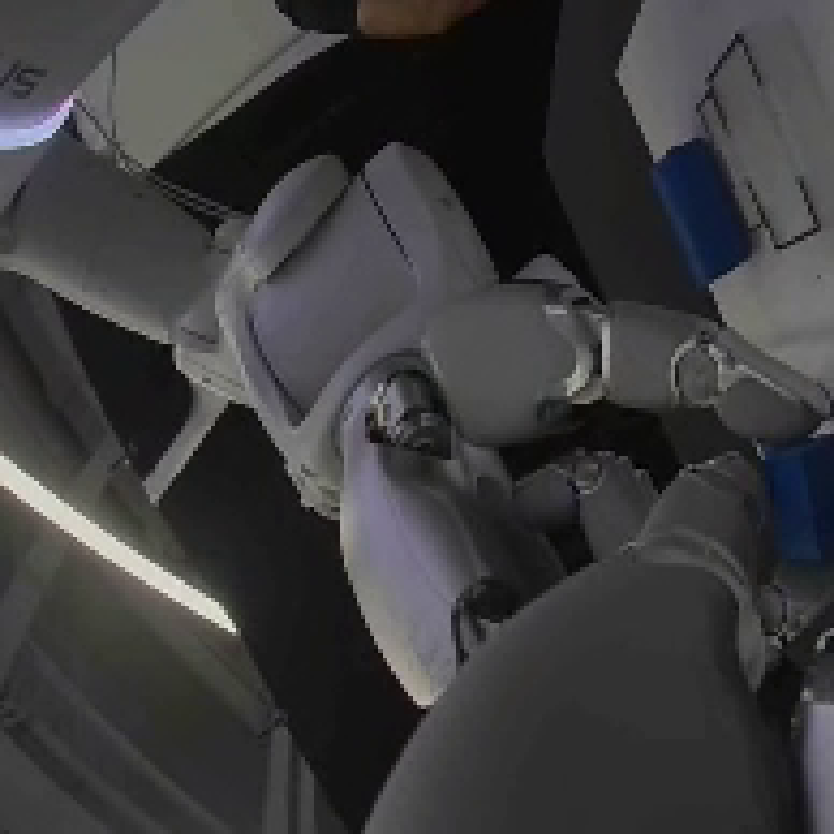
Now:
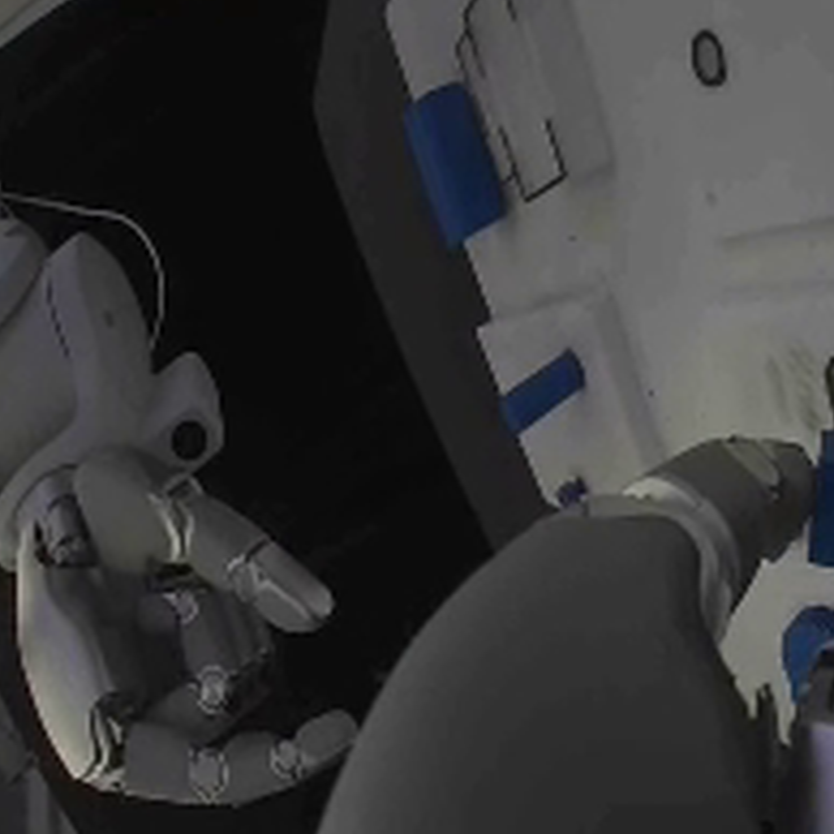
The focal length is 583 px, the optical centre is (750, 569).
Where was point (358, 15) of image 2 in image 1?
[590, 76]
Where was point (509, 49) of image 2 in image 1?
[756, 111]
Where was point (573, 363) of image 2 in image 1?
[824, 395]
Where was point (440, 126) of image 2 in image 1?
[685, 179]
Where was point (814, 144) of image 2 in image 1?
out of view
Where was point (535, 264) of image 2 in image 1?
[781, 303]
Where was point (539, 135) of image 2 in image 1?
[791, 190]
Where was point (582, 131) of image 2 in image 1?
[833, 185]
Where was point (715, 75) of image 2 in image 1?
out of view
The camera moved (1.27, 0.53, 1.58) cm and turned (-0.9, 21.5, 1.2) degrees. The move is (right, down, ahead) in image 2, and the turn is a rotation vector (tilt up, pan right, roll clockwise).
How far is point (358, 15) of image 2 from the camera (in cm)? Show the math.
Same point in image 1: (590, 76)
Lens distortion: too large to triangulate
Depth by eye ≈ 27.5 cm
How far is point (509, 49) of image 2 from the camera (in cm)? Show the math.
Same point in image 1: (756, 111)
Lens distortion: too large to triangulate
Depth by eye ≈ 16.3 cm
